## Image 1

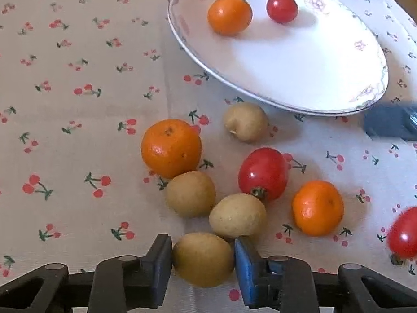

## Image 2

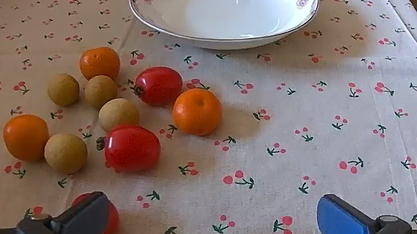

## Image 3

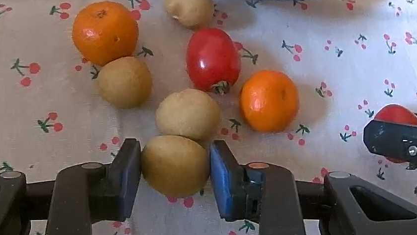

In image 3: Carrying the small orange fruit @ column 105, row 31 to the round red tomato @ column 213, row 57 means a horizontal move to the right in the frame.
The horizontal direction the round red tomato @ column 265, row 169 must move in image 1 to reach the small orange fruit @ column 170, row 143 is left.
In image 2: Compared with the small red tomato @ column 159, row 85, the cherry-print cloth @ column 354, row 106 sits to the right in the photo.
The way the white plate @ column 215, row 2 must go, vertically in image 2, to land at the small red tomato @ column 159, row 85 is down.
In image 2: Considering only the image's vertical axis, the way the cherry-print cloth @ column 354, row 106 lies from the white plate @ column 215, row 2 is down.
